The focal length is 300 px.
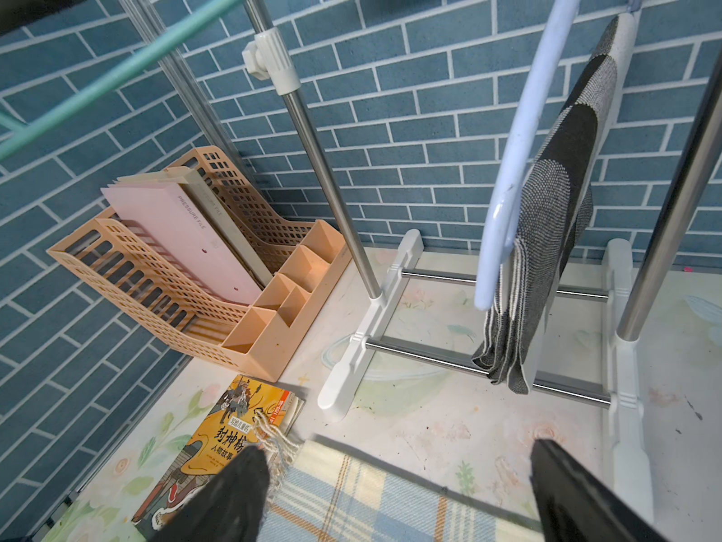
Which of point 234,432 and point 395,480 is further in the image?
point 234,432

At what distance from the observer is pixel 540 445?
82 mm

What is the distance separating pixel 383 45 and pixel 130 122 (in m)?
0.508

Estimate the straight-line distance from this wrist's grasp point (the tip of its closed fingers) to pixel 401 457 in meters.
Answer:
0.361

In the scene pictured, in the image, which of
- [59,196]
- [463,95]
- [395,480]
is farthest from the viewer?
[59,196]

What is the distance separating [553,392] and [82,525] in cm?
72.8

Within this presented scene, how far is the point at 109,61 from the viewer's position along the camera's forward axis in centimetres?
61.1

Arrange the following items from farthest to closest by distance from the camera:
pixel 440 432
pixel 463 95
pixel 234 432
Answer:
pixel 234 432, pixel 463 95, pixel 440 432

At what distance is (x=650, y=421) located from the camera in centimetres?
32.9

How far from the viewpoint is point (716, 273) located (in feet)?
1.371

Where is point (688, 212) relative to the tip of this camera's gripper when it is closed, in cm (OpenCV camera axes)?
(26.9, -10.1, 14.0)

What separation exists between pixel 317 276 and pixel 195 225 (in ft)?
0.817

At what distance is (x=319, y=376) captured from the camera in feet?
1.753

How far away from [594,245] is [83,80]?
3.049ft

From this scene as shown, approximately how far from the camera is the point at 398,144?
566 millimetres

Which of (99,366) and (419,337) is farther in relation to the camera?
(99,366)

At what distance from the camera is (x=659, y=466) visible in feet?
0.984

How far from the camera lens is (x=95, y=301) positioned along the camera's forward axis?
615 mm

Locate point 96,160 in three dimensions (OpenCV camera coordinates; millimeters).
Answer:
(-469, -184, 604)

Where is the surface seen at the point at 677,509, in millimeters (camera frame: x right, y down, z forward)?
(327, 230, 273)

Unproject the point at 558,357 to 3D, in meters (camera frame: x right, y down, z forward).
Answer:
(0.291, 0.119, 0.416)

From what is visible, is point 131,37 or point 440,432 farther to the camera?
point 131,37

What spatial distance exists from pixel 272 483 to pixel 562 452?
45.4 cm

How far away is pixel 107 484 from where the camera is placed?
540mm

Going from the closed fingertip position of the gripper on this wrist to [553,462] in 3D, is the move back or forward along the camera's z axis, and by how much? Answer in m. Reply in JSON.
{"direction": "back", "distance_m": 0.019}

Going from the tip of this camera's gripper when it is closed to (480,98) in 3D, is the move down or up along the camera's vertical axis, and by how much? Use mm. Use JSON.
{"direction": "up", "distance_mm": 297}

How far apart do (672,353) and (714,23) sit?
0.361 m
